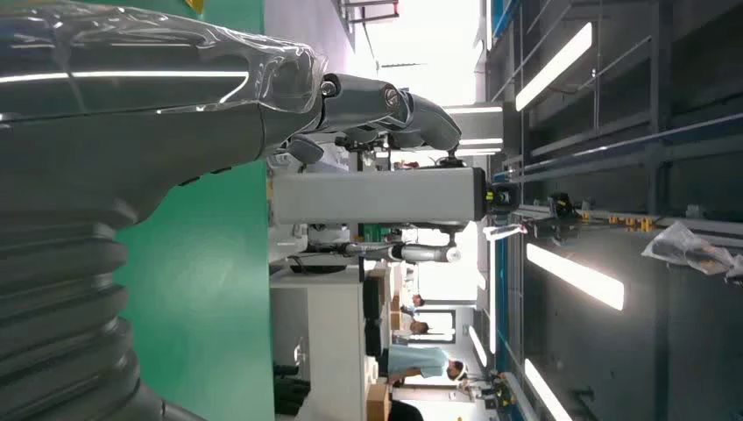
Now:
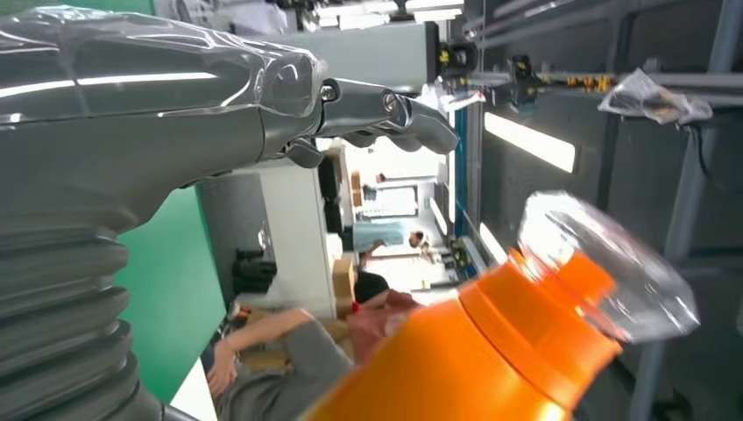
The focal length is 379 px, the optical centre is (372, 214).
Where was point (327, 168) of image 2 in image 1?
[372, 290]
